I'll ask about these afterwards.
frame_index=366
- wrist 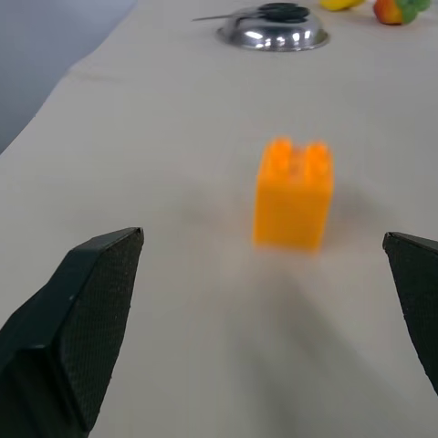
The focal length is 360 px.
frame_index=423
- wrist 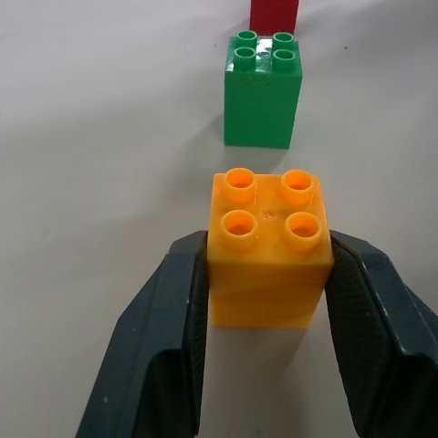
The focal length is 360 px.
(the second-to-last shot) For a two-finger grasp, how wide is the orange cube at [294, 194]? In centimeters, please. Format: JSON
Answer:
{"result_cm": 3.4}
